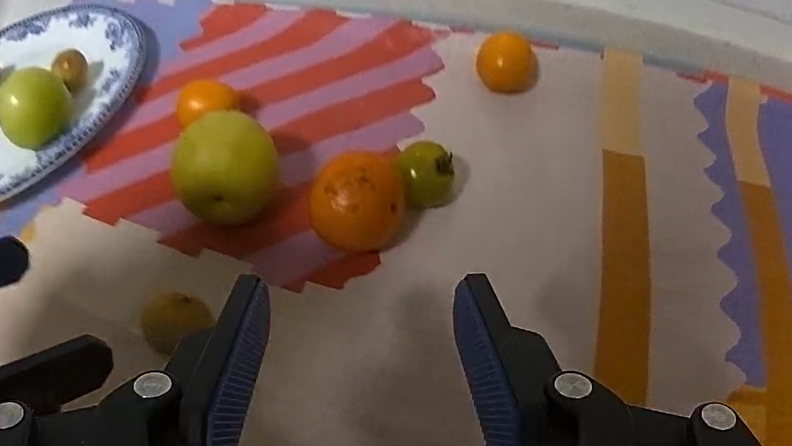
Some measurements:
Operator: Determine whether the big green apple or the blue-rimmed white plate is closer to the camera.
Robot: The big green apple
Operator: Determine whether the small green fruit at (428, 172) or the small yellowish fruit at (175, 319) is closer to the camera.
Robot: The small yellowish fruit
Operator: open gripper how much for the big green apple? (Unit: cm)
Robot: Around 5.1 centimeters
